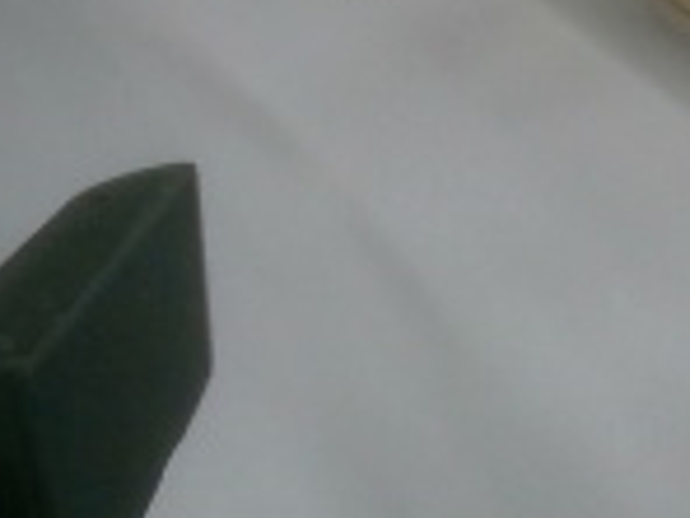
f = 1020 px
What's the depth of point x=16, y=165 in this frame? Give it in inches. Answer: about 10.3 in
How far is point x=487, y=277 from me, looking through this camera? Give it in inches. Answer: about 9.0 in
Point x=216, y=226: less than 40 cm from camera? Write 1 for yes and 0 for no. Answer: 1
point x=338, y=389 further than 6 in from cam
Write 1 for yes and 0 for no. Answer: 1
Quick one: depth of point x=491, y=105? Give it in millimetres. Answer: about 261 mm
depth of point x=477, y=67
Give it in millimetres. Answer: about 270 mm
